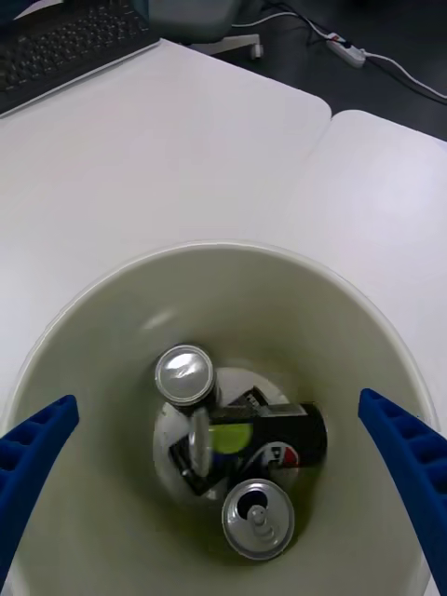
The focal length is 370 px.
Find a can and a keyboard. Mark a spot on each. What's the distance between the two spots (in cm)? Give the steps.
Can: at (256, 518), depth ≈ 25.0 cm
Keyboard: at (41, 52), depth ≈ 61.5 cm
Offset across the image ≈ 65.8 cm
Depth offset = 61.5 - 25.0 = 36.5 cm
Total distance = √(offset across the image² + depth offset²) = √(65.8² + 36.5²) = 75.2 cm
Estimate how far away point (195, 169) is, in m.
0.53
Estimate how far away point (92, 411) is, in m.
0.25
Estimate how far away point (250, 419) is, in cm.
26.7
